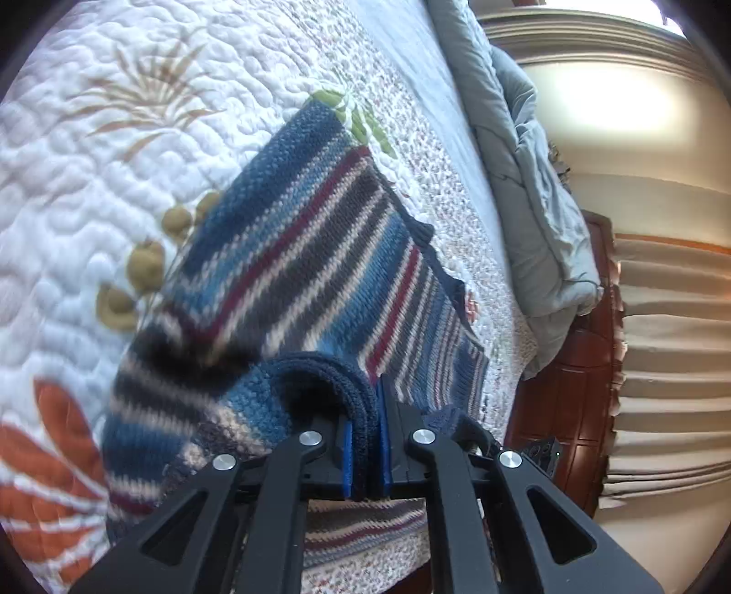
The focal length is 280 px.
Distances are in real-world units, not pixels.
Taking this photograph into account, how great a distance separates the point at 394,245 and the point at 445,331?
0.462 ft

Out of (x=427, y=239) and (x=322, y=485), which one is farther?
(x=427, y=239)

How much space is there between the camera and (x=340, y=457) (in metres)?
0.072

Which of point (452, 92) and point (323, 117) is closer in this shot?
point (323, 117)

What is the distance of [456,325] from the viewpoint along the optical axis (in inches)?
13.96

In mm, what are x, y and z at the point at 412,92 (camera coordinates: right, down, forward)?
(75, -350, 345)

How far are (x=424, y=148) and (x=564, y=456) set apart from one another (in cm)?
131.5

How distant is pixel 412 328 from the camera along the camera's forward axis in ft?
0.839

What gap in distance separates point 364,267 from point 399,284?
0.157ft

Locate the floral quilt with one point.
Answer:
[114,151]

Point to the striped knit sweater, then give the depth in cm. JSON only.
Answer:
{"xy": [293, 256], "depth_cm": 15.4}

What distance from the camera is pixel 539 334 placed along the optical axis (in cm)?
90.9

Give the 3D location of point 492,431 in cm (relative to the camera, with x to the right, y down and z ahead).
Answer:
(38.0, 36.0, 72.4)

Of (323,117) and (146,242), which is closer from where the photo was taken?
(146,242)

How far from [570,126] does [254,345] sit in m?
2.163

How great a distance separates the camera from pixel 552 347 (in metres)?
0.963

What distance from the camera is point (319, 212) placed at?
0.167 metres

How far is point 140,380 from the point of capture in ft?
0.311

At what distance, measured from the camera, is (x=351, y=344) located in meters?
0.191
